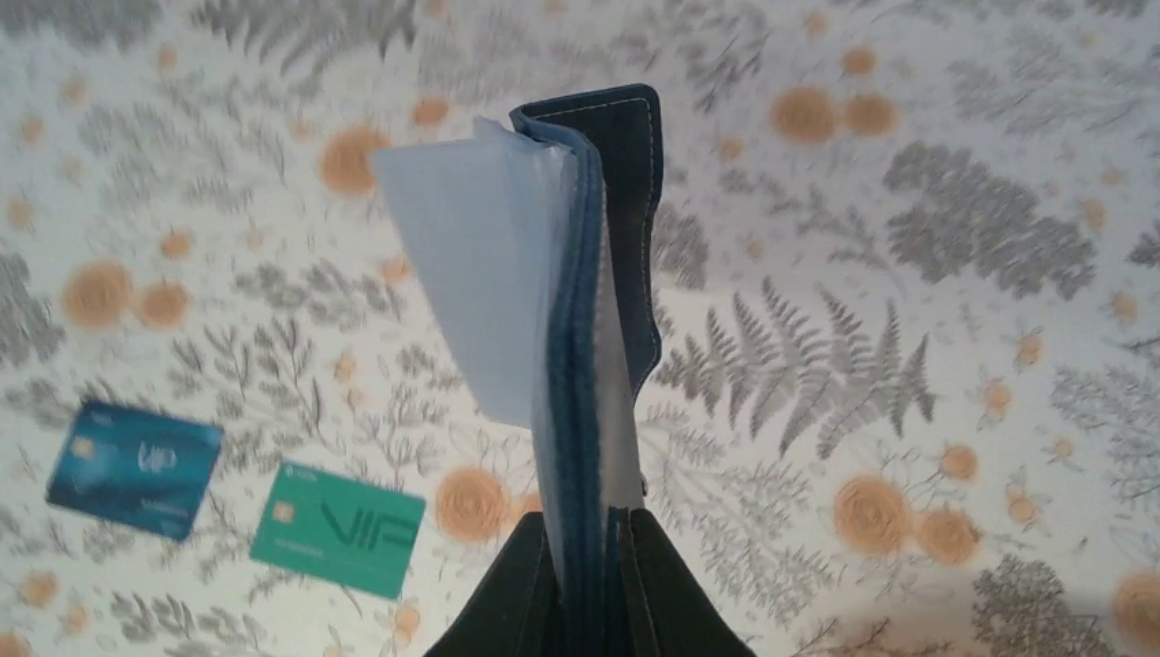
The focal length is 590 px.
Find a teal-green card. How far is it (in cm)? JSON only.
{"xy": [339, 526], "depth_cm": 31.5}
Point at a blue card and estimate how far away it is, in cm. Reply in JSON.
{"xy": [138, 457], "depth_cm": 32.4}
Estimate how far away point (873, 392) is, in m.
0.326
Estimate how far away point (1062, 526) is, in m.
0.308
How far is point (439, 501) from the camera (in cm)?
31.7
